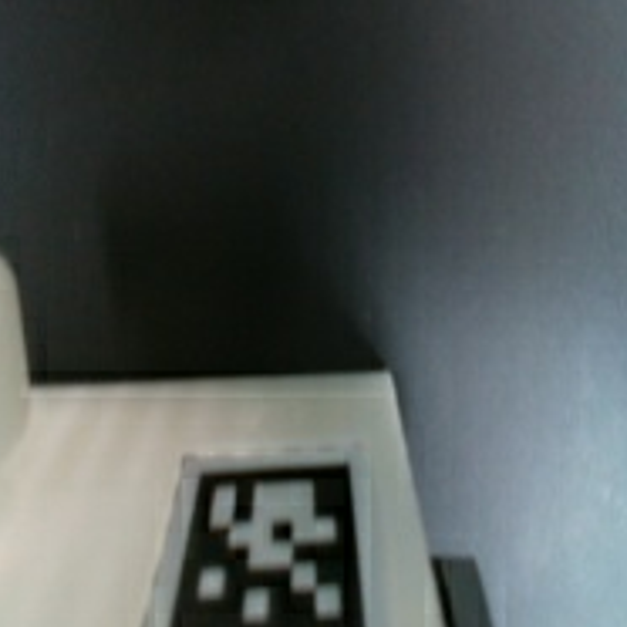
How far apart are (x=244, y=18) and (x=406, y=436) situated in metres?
0.045

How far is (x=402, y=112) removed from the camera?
0.079 metres

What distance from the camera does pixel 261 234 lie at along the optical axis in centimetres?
8.2

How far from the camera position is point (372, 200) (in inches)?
3.19

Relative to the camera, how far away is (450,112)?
0.079 meters

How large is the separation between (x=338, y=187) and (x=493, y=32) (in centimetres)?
2.6

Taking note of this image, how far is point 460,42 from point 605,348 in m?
0.037

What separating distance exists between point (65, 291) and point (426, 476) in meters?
0.060

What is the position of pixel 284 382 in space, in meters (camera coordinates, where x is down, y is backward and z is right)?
(0.006, -0.085, -0.005)

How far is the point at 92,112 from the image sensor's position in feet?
0.257

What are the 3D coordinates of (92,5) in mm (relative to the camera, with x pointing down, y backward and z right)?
(-24, -76, -31)

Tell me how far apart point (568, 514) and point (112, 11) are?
3.37 inches

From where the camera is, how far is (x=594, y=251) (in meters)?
0.083

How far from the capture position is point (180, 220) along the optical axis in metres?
0.081

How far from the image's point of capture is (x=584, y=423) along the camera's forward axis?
0.290ft

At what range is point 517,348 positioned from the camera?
0.086m

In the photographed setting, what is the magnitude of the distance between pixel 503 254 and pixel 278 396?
0.037m

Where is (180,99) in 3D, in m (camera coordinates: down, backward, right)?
(-0.018, -0.078, -0.019)
